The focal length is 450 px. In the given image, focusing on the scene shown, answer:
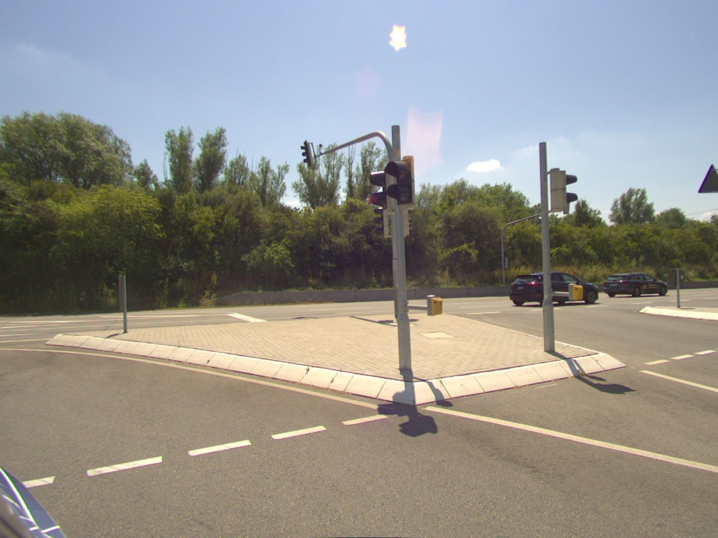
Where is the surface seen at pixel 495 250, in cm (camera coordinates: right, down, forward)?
(1281, -164, 4177)

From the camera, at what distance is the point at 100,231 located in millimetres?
26149

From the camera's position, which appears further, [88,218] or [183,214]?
[183,214]

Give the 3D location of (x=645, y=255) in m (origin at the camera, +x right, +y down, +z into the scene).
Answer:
(33.28, -1.47, 51.26)

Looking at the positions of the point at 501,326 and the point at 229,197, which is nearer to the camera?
the point at 501,326

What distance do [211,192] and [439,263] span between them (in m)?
19.2

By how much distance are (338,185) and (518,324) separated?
33.4 metres

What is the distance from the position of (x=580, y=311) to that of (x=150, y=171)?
1500 inches

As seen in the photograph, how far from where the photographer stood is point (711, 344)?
26.3 ft

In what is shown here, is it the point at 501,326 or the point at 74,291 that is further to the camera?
the point at 74,291

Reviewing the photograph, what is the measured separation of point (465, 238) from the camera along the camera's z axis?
40.1 metres

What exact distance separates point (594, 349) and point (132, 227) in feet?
82.8

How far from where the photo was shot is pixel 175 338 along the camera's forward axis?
8925 mm

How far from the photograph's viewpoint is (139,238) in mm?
27726

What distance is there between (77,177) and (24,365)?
112 ft

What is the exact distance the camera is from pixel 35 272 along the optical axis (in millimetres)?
25871

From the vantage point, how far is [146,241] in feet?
97.2

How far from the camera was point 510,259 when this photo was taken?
4245 cm

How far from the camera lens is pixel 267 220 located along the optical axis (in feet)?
114

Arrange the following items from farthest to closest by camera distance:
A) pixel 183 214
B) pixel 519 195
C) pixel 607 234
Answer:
pixel 519 195, pixel 607 234, pixel 183 214

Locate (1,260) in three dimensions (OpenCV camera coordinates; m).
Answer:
(-20.55, -0.46, 26.27)

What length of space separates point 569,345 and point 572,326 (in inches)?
176

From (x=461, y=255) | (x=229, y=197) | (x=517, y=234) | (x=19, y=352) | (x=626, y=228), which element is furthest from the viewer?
(x=626, y=228)
